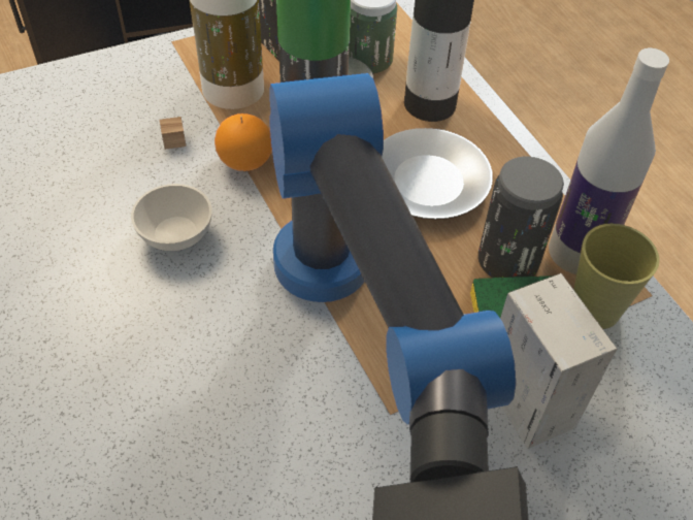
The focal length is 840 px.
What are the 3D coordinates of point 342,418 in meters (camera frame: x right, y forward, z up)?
(-0.004, 0.890, -0.168)

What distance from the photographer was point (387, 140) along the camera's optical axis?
1.12 metres

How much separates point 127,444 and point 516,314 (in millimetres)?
416

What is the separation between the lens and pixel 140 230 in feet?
3.33

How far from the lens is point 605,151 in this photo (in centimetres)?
87.0

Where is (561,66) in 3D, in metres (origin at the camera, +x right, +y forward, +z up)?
(0.639, 2.460, 0.575)

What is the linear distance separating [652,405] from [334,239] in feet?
1.30

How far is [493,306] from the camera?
3.114 ft

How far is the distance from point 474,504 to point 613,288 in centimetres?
35.1

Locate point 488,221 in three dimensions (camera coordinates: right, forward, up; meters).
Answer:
(0.164, 0.959, 0.045)

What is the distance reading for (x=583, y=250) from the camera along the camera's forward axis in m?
0.90

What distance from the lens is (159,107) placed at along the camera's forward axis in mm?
1181

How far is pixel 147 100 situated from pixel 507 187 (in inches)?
21.94

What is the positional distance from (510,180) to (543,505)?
342 millimetres

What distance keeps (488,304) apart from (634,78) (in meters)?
0.29

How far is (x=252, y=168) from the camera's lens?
1086 millimetres

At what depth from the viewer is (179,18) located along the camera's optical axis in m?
2.16

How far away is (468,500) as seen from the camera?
0.64m
